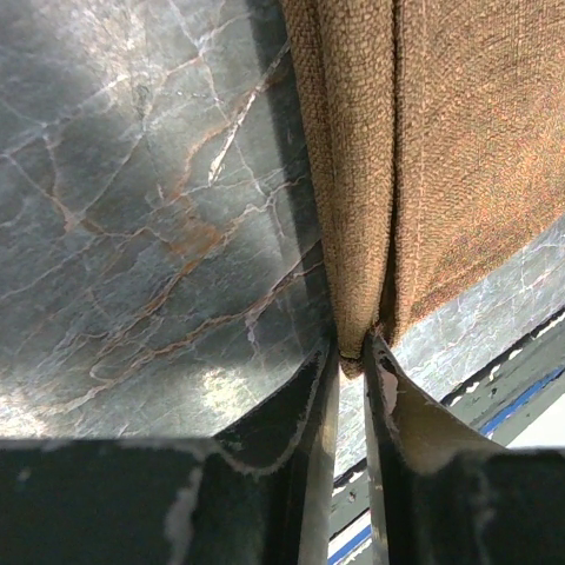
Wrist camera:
the cloth located at x=486, y=105 left/right of gripper	Right.
